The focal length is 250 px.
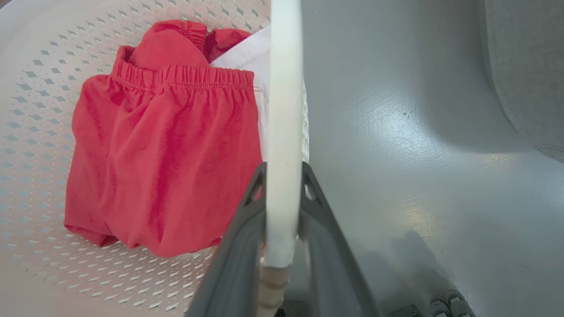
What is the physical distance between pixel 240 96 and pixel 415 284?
316 mm

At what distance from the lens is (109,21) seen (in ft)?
0.634

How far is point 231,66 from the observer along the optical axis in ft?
0.627

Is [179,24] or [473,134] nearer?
[179,24]

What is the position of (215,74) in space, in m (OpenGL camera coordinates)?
(-0.049, 0.062, -0.178)

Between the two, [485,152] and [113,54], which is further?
[485,152]

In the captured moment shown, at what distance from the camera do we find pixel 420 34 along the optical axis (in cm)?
29.5

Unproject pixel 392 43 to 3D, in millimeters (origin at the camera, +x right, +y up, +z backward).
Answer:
(138, 143, -305)

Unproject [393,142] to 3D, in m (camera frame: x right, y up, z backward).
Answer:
(0.141, 0.021, -0.315)

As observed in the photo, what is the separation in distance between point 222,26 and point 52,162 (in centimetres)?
20.6

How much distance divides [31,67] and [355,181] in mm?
361

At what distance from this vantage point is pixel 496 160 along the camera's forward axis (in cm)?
28.4

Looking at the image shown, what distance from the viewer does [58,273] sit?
7.21 inches

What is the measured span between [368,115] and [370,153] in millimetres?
49

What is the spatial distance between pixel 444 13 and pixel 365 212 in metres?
0.261

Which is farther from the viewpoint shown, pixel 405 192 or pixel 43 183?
pixel 405 192

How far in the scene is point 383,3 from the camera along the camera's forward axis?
0.993ft

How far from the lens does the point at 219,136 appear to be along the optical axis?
177 millimetres

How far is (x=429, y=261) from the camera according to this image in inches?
12.26

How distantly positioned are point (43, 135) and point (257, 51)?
8.65 inches
